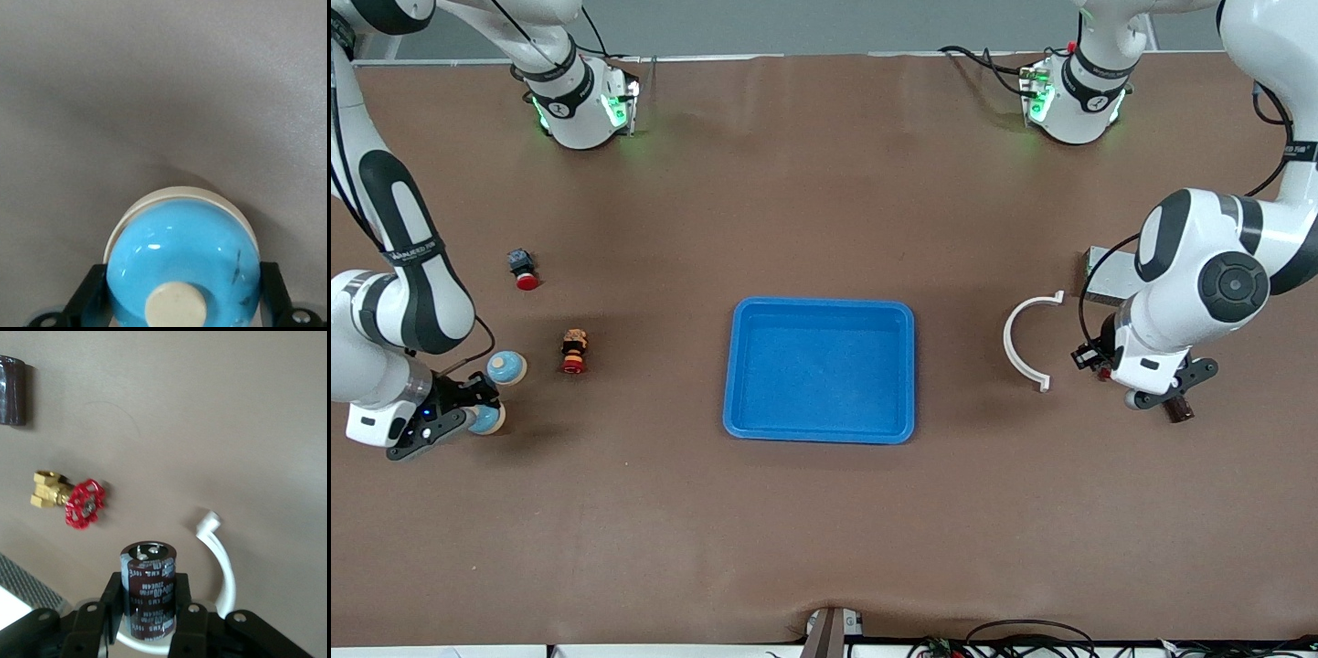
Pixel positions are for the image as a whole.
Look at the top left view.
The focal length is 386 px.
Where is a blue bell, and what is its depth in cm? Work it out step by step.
Location: (183, 280)
Endpoints: (108, 281), (258, 267)
Size in pixels = sqrt((258 - 108)^2 + (281 - 267)^2) = 151 px
Actual size ≈ 5.3 cm
Depth = focal length * actual size / size in pixels = 386 * 5.3 / 151 = 13.5 cm
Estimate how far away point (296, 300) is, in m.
0.188
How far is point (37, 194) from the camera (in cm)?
18.9
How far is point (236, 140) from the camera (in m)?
0.181
